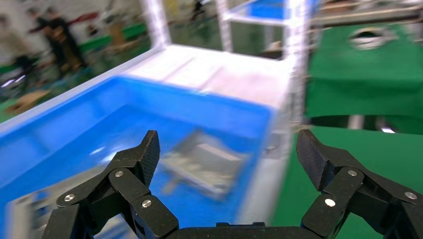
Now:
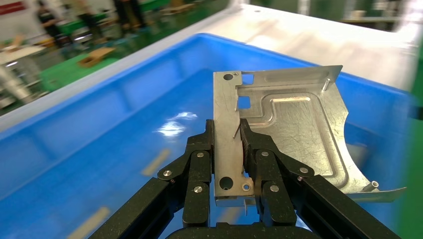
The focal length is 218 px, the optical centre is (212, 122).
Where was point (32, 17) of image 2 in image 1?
out of view
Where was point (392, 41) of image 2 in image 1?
[281, 68]
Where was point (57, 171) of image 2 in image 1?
out of view
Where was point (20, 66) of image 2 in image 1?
out of view
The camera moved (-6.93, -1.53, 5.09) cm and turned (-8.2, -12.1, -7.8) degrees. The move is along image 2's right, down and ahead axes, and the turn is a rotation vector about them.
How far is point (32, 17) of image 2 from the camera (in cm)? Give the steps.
In image 1: out of view, so can't triangulate
Depth ≈ 283.0 cm
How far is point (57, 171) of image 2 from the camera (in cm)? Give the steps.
In image 1: out of view, so can't triangulate
Depth ≈ 30.5 cm
